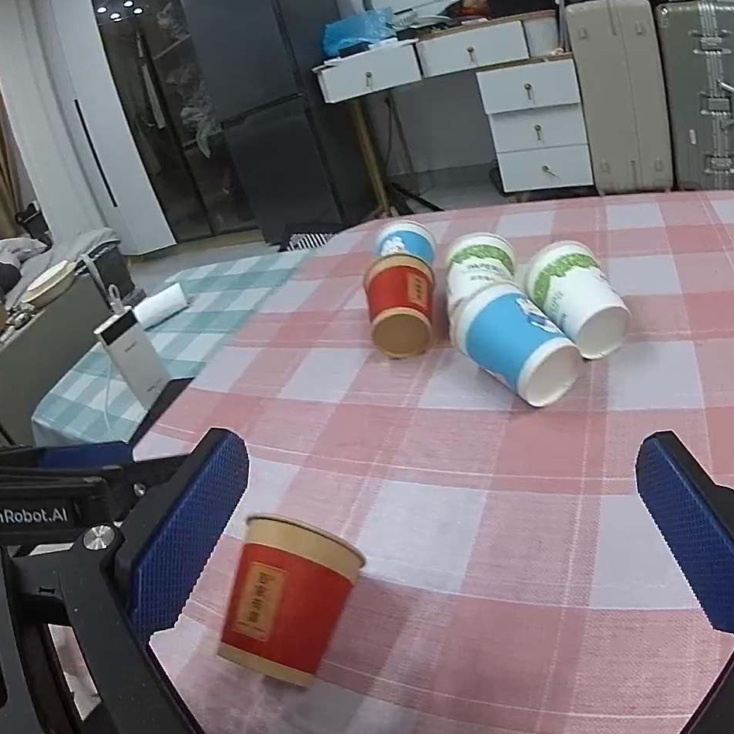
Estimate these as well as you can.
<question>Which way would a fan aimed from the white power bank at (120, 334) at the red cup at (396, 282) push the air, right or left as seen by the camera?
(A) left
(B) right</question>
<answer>B</answer>
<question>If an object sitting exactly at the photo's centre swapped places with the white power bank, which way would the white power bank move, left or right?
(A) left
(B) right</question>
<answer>B</answer>
